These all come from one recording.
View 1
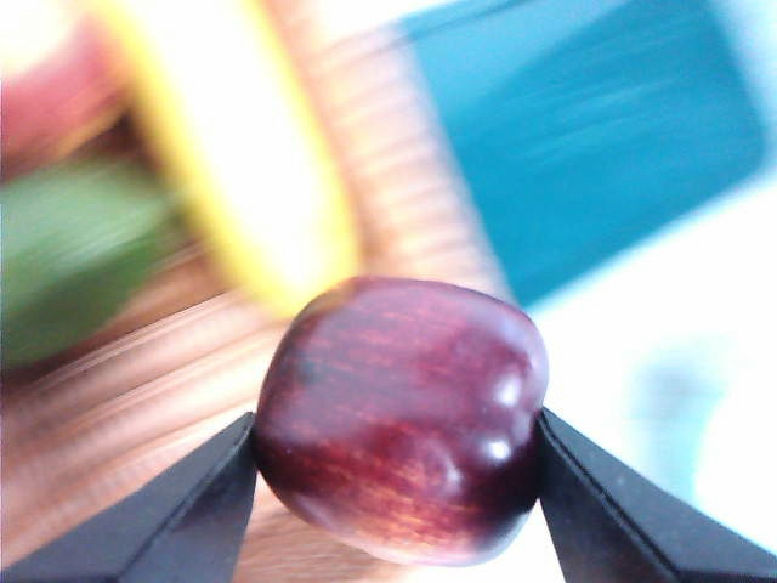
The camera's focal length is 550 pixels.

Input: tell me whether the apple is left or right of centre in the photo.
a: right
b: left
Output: b
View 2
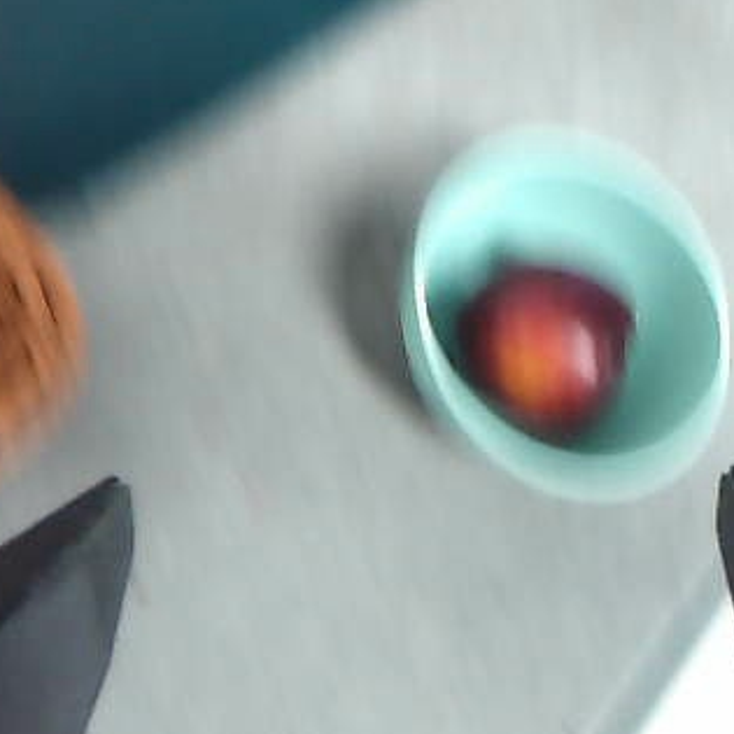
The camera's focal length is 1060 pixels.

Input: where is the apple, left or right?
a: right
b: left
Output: a
